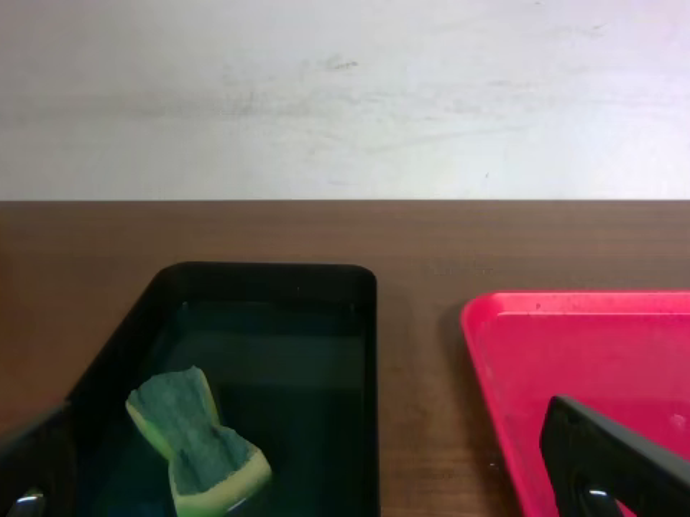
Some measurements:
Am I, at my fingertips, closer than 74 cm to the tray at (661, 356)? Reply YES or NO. YES
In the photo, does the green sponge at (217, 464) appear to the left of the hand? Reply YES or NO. YES
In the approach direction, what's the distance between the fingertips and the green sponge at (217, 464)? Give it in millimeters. 109 mm
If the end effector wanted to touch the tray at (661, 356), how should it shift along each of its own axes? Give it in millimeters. right 254 mm, down 142 mm, forward 204 mm
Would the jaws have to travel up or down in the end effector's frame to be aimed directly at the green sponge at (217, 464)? down
